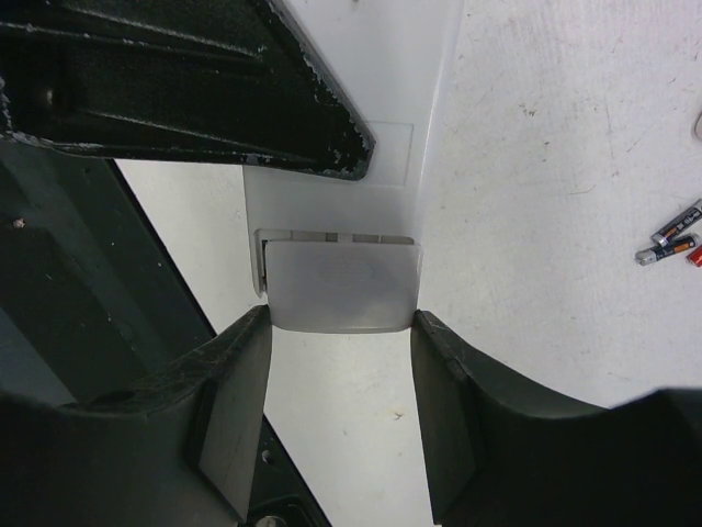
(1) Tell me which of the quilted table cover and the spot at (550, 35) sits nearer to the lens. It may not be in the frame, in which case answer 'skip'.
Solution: skip
(2) What's the range from the camera to the spot at (598, 184) (cm)? No need to be exact.
Solution: roughly 30 cm
(3) At which pixel can you see the battery cover, and how far away, in cm? It may not be in the frame, in which case answer 'skip'.
Solution: (342, 283), 14 cm
(4) Tell me how far it is between the spot at (122, 100) and the spot at (534, 339). (Unit: cm) No need to be exact.
Solution: roughly 35 cm
